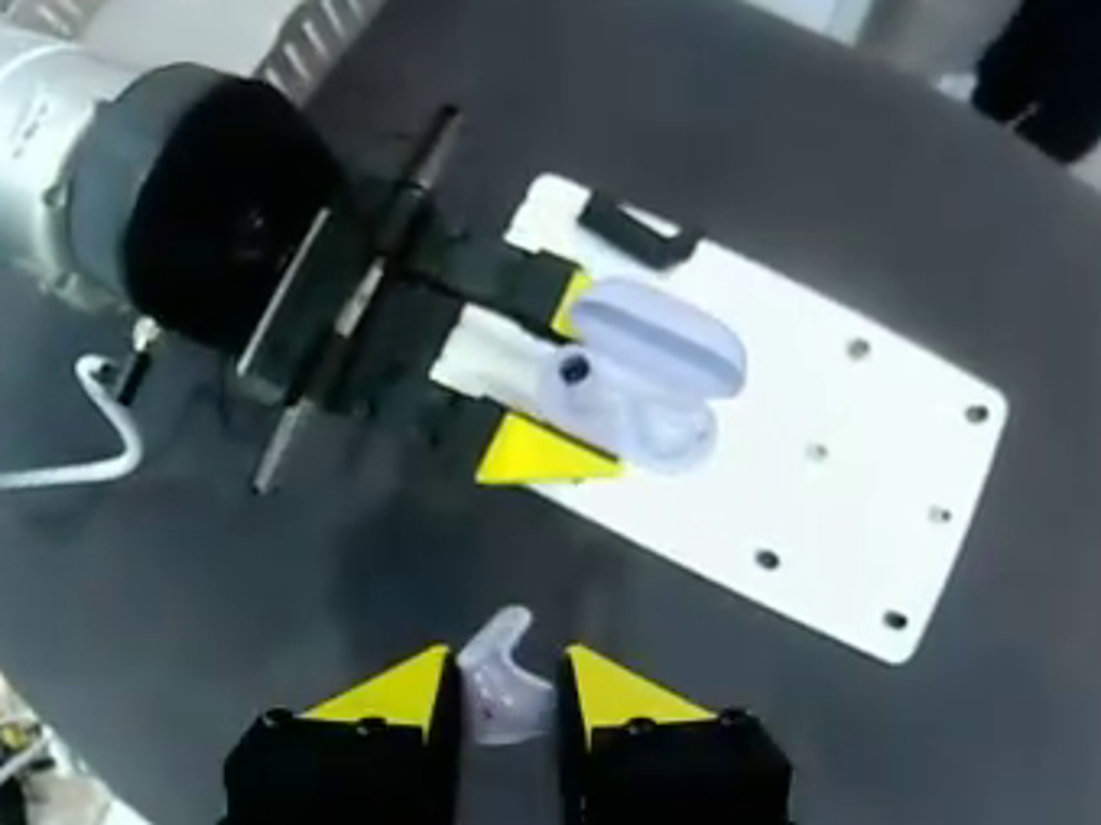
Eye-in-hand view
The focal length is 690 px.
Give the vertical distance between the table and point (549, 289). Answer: 16.8 cm
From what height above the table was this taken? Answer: 34.9 cm
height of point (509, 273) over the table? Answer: 16.5 cm
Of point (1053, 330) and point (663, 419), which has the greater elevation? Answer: Point (663, 419)
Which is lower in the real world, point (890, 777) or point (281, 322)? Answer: Point (890, 777)
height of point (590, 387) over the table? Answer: 17.5 cm
